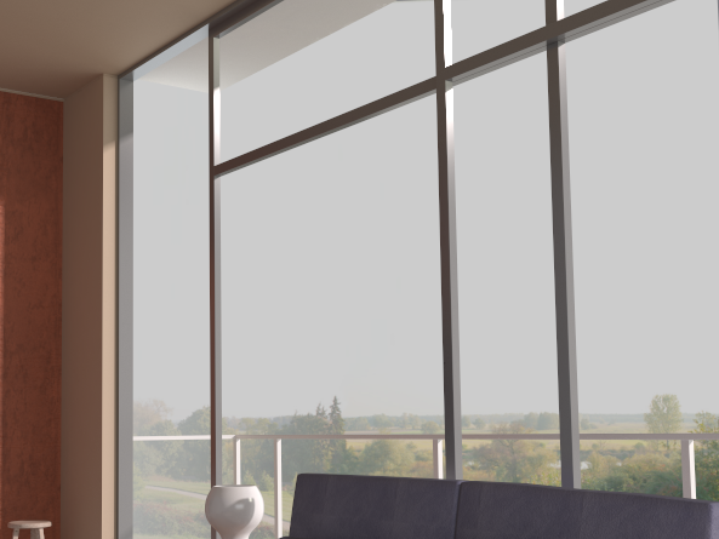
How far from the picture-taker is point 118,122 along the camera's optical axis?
615cm

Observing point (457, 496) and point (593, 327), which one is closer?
point (457, 496)

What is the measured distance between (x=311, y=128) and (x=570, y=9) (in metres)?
20.3

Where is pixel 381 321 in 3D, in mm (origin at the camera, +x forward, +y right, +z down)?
(22890, 458, 1113)

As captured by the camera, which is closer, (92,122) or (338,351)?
(92,122)

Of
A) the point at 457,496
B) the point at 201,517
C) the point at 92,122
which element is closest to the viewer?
the point at 457,496

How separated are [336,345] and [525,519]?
1995cm

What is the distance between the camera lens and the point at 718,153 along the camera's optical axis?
2325cm

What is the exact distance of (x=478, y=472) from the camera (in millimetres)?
22390

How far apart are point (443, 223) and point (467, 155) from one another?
1967cm

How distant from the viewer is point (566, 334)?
349cm

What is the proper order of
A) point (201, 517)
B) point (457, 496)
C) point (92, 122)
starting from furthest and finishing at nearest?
point (201, 517) → point (92, 122) → point (457, 496)

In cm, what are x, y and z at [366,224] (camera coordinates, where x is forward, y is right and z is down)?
(2320, 15, -95)

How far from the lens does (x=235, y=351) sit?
22858 mm

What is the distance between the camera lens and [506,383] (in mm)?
22639

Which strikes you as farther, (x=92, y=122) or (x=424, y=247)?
(x=424, y=247)

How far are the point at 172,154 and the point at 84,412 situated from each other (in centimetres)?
1798

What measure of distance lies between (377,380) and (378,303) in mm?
1652

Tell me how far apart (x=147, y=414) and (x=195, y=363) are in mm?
1510

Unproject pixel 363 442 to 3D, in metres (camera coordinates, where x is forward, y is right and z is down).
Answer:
(22.52, 0.08, 3.65)

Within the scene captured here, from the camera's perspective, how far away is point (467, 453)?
22.5 metres

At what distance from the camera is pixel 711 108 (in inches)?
921

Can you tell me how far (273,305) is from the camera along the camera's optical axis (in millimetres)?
22991
